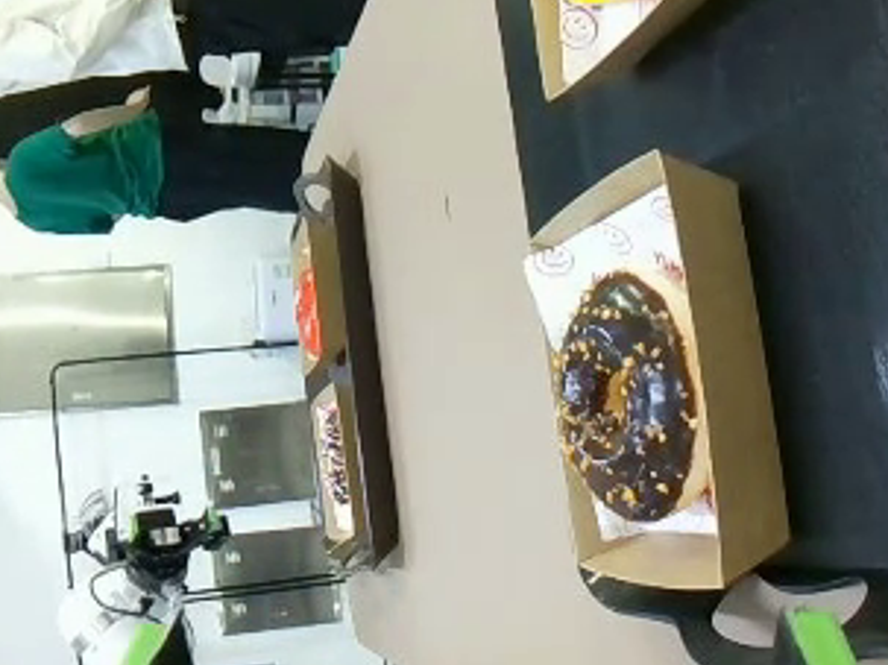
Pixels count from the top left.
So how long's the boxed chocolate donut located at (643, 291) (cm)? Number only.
14.5
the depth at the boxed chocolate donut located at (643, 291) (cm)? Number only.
35.9
